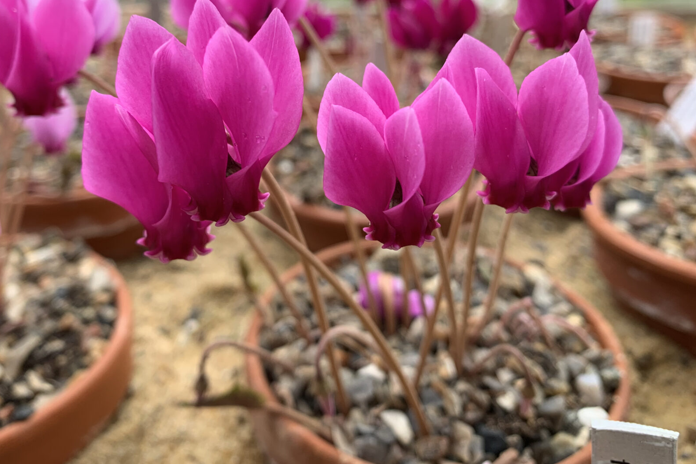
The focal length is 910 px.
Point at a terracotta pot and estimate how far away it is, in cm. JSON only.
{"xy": [333, 220], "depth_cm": 30.1}
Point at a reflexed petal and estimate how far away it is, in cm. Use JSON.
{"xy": [188, 130], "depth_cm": 13.1}
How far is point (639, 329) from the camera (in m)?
0.280
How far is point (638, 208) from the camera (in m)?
0.301
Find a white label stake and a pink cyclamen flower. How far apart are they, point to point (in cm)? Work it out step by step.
White label stake: at (690, 109), depth ≈ 31.1 cm
Pink cyclamen flower: at (208, 108), depth ≈ 13.1 cm
Difference in the image plane ≈ 13.9 cm
Depth difference = 31.1 - 13.1 = 18.0 cm
Total distance = sqrt(difference in the image plane^2 + depth difference^2) = sqrt(13.9^2 + 18.0^2) = 22.7 cm
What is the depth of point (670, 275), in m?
0.253
